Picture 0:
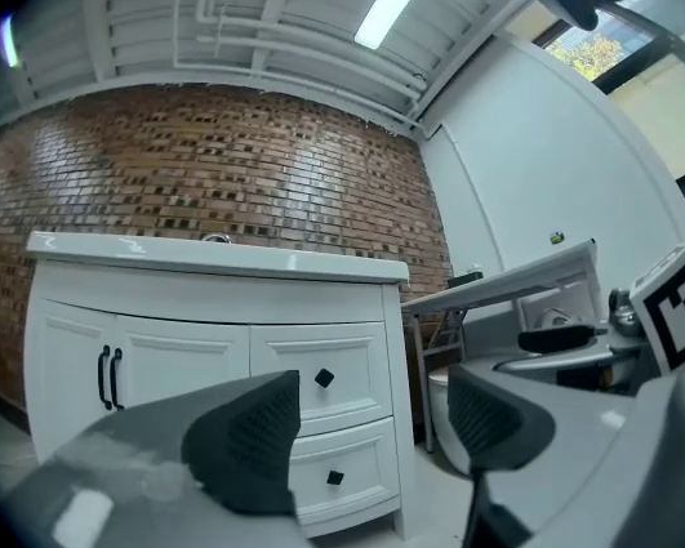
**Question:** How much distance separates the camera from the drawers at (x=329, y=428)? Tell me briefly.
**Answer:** Looks like 33.7 cm.

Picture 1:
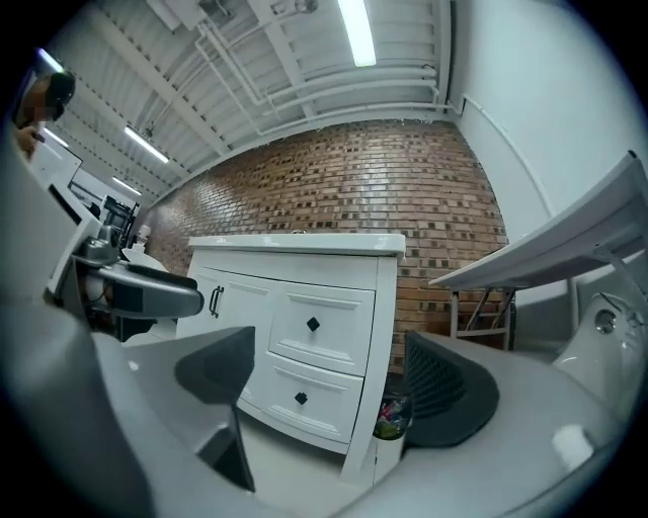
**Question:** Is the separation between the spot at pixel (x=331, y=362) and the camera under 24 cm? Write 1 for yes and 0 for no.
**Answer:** 0

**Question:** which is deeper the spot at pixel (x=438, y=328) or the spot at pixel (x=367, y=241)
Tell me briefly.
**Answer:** The spot at pixel (x=438, y=328), by depth.

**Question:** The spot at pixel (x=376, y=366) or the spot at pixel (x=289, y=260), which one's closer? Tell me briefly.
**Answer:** Looks like the spot at pixel (x=376, y=366).

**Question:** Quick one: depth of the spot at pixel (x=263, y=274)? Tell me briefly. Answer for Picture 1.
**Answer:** Approximately 49.9 cm.

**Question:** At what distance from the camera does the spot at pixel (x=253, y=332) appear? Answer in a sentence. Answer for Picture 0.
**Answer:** That's 35.0 cm.

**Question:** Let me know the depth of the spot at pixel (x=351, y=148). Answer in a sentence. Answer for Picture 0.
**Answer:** It's 127.5 cm away.

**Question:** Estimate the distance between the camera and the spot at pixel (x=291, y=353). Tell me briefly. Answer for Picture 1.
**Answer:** About 38.8 cm from the camera.

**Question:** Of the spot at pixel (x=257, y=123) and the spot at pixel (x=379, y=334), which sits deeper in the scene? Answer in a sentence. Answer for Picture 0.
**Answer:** The spot at pixel (x=257, y=123) is more distant.

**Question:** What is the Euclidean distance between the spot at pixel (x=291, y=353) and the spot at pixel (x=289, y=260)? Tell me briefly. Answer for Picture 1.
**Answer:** Estimated: 28.1 cm.

